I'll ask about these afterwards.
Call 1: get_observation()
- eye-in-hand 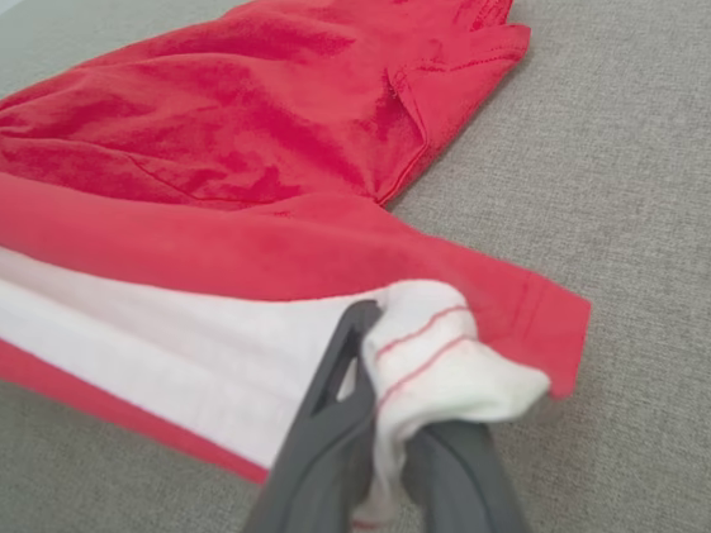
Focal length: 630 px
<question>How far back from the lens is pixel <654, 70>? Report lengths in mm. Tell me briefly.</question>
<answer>That's 266 millimetres.</answer>
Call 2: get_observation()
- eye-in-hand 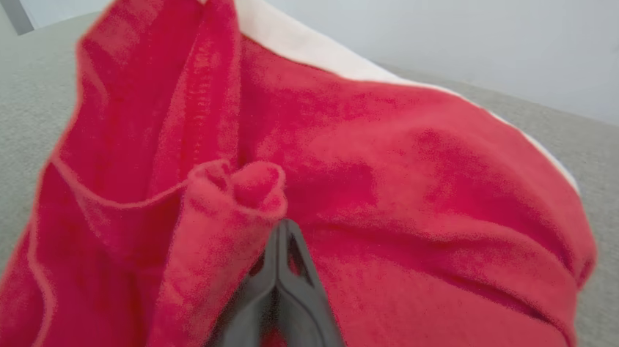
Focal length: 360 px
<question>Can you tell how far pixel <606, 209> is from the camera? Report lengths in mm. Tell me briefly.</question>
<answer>About 172 millimetres from the camera.</answer>
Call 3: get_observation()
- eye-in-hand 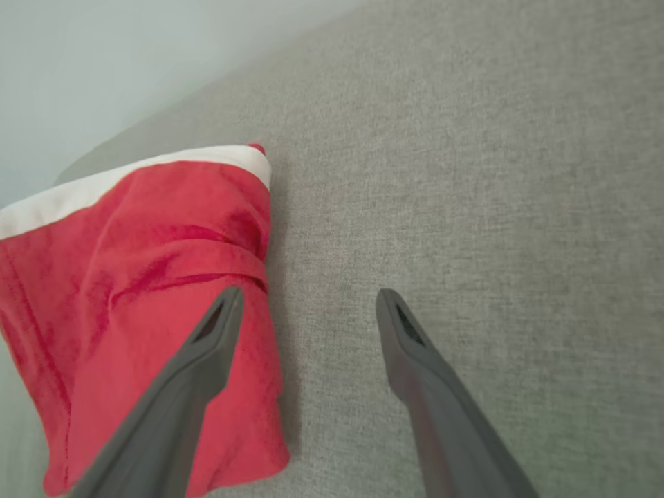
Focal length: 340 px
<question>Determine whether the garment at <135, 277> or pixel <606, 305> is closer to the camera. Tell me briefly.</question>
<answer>Pixel <606, 305>, I think.</answer>
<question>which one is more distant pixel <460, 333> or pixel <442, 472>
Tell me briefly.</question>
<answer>It would be pixel <460, 333>.</answer>
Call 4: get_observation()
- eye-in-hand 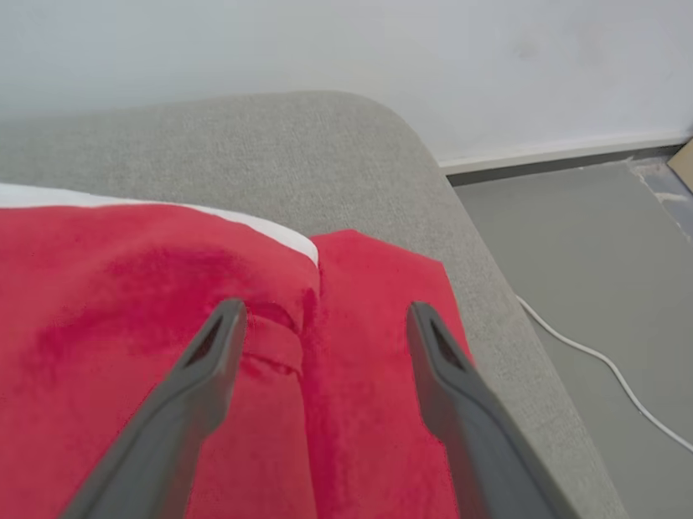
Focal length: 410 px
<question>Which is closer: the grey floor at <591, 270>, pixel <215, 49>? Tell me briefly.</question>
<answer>The nearer one is pixel <215, 49>.</answer>
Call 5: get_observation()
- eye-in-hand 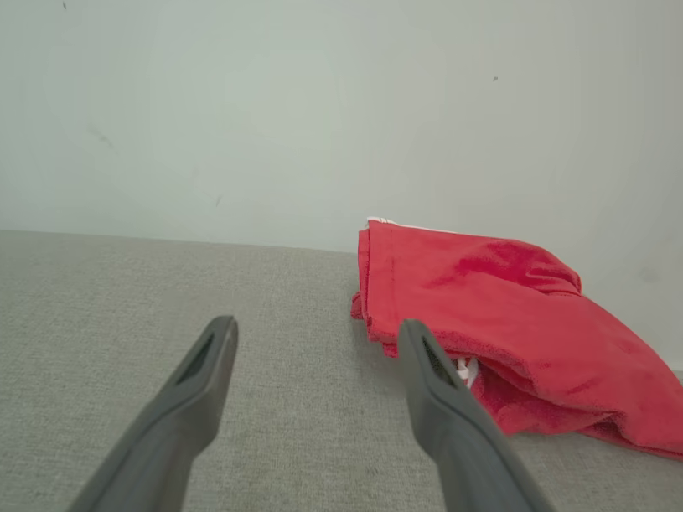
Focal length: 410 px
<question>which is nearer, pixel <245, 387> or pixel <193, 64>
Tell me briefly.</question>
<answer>Looks like pixel <245, 387>.</answer>
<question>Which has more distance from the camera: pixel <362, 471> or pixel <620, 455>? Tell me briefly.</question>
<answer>Probably pixel <620, 455>.</answer>
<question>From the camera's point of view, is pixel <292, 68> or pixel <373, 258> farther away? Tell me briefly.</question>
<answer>I'd go with pixel <292, 68>.</answer>
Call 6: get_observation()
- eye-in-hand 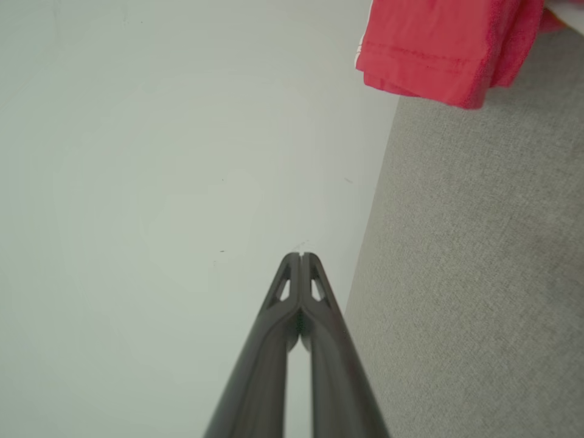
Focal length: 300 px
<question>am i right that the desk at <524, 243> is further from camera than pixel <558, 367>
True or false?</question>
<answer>True</answer>
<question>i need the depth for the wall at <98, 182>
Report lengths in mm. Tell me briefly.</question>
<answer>The depth is 462 millimetres.</answer>
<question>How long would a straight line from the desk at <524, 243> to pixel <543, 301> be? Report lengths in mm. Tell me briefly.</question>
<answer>Around 30 millimetres.</answer>
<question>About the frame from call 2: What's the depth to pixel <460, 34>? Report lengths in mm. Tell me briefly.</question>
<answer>403 millimetres or so.</answer>
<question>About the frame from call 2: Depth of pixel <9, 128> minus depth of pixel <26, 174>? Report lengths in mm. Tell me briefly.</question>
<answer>It's 33 millimetres deeper.</answer>
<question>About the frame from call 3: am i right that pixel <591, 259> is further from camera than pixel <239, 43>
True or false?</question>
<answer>False</answer>
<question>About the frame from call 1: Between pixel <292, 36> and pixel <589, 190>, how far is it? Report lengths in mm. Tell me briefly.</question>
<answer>Around 177 millimetres, point to point.</answer>
